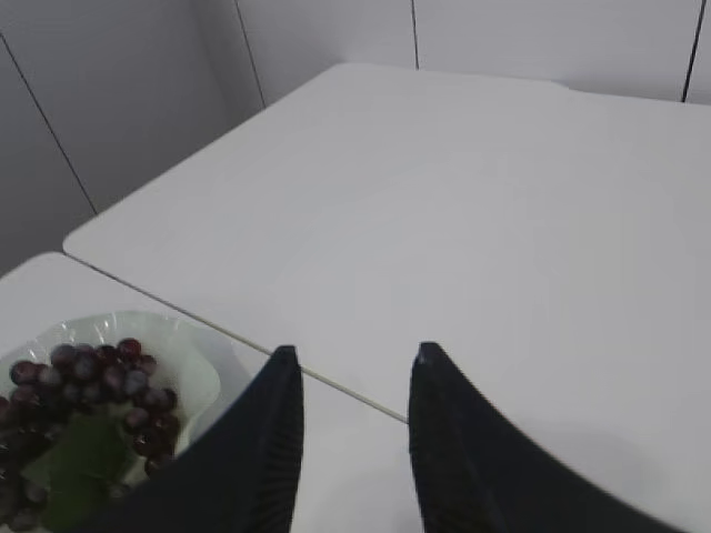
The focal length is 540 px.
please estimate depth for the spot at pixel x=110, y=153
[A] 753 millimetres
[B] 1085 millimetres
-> [B] 1085 millimetres
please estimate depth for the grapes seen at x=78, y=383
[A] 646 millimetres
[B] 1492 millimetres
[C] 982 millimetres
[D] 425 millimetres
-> [D] 425 millimetres
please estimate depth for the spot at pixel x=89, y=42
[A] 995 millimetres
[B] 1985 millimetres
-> [A] 995 millimetres
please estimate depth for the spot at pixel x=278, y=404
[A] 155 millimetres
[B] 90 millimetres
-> [B] 90 millimetres
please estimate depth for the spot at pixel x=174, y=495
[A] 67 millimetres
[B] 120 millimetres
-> [A] 67 millimetres
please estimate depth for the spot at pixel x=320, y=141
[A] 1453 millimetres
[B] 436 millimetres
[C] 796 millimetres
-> [C] 796 millimetres
